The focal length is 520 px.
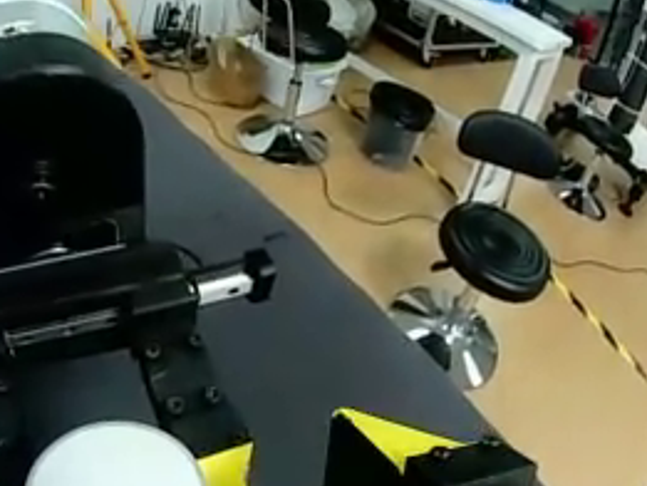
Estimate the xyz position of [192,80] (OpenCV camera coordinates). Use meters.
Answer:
(-0.574, -0.746, 2.256)

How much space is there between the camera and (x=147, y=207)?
1.467ft

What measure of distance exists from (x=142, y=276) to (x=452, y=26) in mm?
3351

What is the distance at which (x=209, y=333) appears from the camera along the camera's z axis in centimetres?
36.9

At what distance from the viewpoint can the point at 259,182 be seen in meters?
1.820

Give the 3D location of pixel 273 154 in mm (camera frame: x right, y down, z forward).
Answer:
(-180, -328, 1939)

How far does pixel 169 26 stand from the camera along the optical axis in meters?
2.403

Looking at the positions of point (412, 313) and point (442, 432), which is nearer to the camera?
point (442, 432)

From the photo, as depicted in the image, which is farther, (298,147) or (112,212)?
(298,147)

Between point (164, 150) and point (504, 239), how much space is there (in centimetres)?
99.5

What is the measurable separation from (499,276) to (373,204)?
76.6 cm

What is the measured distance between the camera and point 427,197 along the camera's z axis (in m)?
2.003

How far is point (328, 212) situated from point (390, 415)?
1.442 m

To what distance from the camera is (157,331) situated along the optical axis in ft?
0.512

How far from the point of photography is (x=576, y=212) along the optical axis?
2.326 m

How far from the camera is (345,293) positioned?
435mm

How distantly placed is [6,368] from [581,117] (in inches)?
110.36

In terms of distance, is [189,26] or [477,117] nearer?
[477,117]

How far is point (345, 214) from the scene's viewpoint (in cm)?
179.7

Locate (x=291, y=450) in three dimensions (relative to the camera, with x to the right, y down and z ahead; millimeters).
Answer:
(-14, 132, 320)

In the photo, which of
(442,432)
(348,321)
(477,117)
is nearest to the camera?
(442,432)

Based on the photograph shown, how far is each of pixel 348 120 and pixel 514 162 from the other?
1134 mm

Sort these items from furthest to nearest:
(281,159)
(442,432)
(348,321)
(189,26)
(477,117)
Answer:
(189,26)
(281,159)
(477,117)
(348,321)
(442,432)
